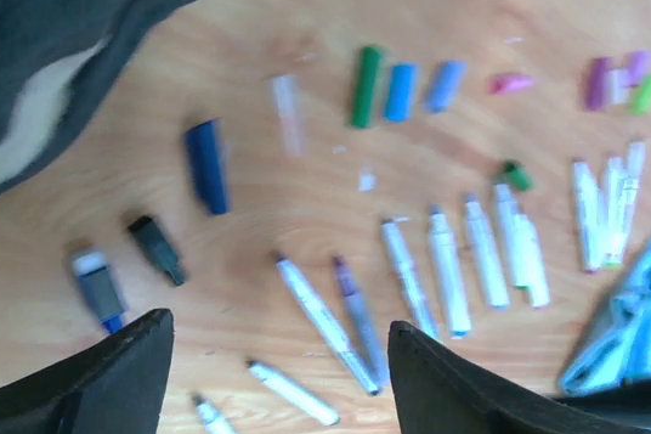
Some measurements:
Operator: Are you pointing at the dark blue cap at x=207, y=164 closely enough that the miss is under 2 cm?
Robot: Nope
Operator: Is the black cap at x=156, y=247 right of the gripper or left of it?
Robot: Left
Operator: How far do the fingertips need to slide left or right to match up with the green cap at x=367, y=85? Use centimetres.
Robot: 4.3 cm right
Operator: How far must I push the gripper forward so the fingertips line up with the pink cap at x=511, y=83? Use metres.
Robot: Roughly 0.225 m
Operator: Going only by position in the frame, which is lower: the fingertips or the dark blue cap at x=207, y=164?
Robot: The fingertips
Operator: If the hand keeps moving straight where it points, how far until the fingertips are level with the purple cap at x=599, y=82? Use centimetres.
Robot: Roughly 29.1 cm
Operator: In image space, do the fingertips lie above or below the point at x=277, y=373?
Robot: Above
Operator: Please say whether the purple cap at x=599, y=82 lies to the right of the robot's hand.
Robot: Yep
